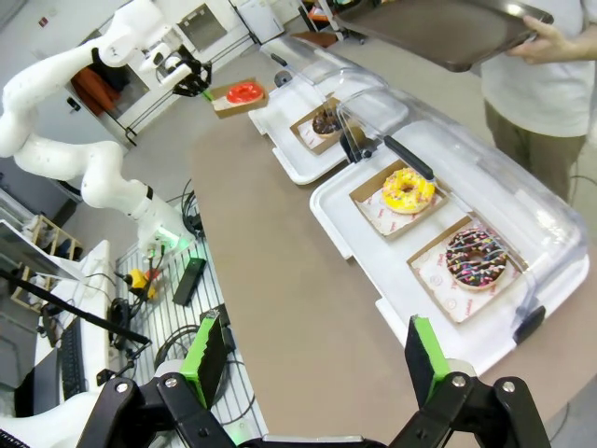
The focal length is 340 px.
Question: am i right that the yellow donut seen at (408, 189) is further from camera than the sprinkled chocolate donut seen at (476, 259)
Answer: Yes

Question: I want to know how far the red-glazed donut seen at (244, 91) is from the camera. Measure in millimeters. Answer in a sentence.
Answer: The red-glazed donut seen at (244, 91) is at a depth of 808 millimeters.

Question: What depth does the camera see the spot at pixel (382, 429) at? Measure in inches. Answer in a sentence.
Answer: Seen from the camera, the spot at pixel (382, 429) lies at a depth of 16.0 inches.

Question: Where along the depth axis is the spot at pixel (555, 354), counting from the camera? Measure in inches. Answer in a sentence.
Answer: From the viewpoint of this photo, the spot at pixel (555, 354) is 13.6 inches away.

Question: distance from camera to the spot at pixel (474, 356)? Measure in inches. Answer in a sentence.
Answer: The range from the camera to the spot at pixel (474, 356) is 15.1 inches.

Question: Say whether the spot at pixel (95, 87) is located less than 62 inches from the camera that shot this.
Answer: No

